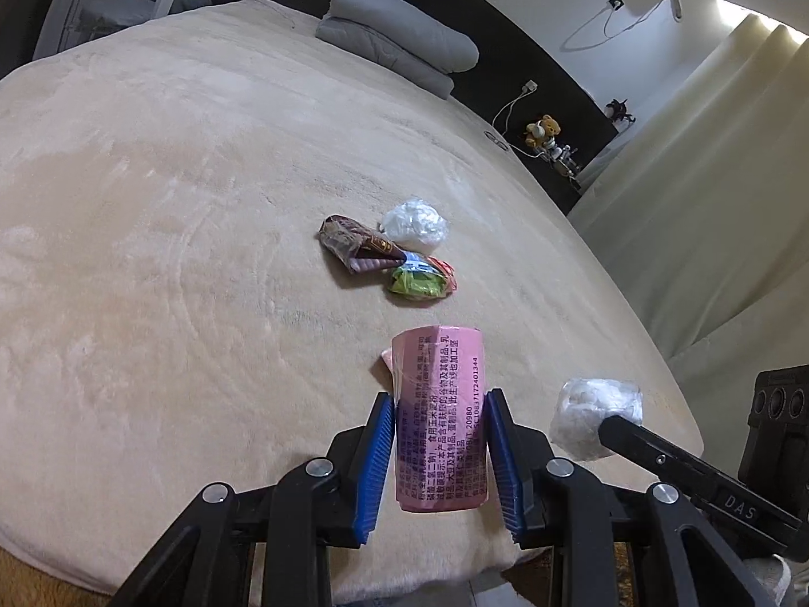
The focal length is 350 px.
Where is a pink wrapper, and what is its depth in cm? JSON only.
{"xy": [439, 364], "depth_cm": 11.3}
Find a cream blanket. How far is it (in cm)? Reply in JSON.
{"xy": [175, 335], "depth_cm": 15.4}
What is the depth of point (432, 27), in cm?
109.4
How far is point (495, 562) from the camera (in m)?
0.214
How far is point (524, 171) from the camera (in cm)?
136.7
